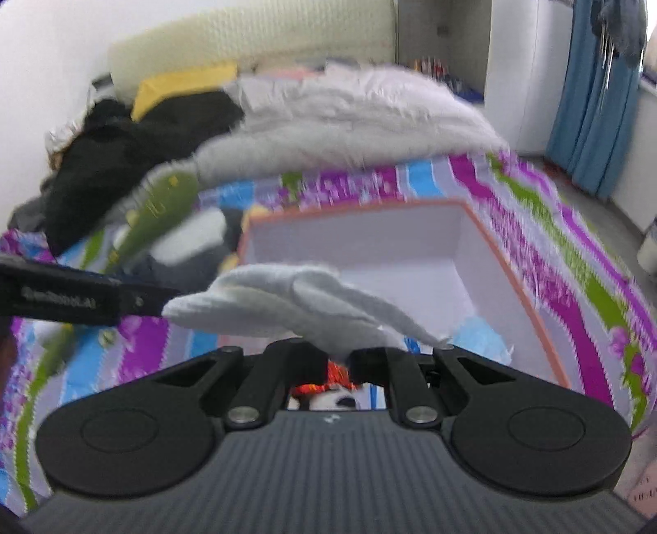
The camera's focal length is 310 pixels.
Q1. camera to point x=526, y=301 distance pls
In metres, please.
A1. 0.265 metres.

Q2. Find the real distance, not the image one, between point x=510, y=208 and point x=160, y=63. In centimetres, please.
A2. 195.6 centimetres.

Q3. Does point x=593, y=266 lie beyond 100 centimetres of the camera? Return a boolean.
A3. False

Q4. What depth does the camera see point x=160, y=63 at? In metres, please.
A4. 1.367 metres.

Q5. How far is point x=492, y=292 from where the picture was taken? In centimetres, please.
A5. 34.0 centimetres.

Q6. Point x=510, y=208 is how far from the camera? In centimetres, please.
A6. 56.0 centimetres.

